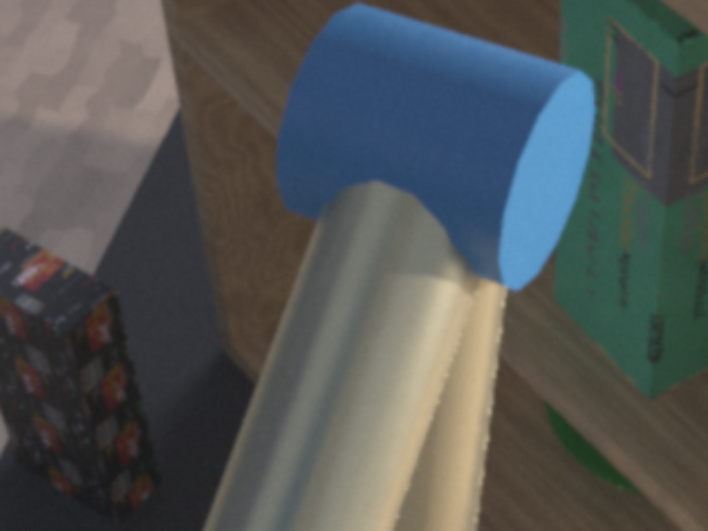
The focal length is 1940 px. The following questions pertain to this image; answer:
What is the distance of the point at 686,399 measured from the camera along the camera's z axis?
2.692 ft

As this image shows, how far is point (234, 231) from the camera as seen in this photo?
1129 millimetres

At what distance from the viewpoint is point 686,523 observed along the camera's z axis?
787mm

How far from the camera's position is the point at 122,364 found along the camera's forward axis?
105.6 cm

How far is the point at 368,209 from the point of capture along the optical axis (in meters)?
0.494

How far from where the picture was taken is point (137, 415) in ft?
3.585
